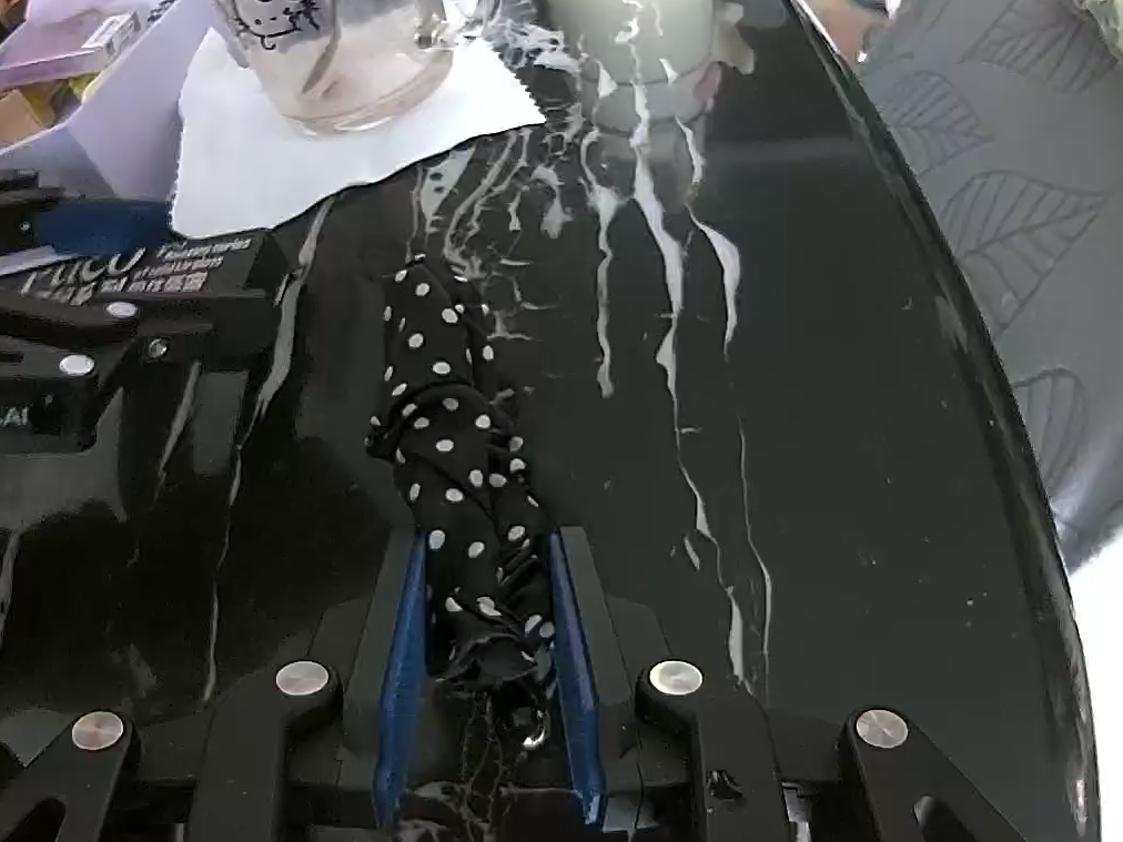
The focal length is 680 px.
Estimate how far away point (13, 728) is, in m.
0.130
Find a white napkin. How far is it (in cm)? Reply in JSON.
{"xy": [246, 171], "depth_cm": 23.6}
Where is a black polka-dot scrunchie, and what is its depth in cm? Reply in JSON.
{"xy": [444, 432], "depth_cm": 12.4}
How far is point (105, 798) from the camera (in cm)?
5.3
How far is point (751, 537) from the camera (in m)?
0.124
